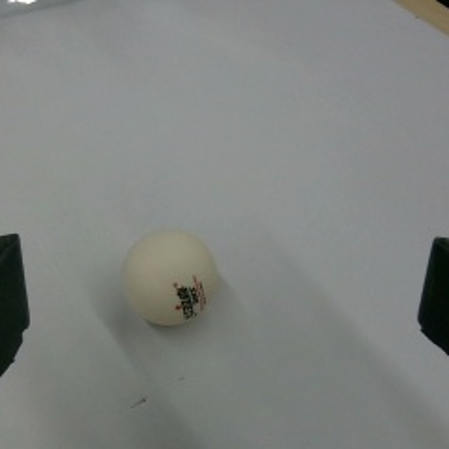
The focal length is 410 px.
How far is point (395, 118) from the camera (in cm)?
27.8
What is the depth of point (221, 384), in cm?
16.8
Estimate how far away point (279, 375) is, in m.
0.17
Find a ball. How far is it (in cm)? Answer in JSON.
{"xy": [169, 277], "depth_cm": 15.2}
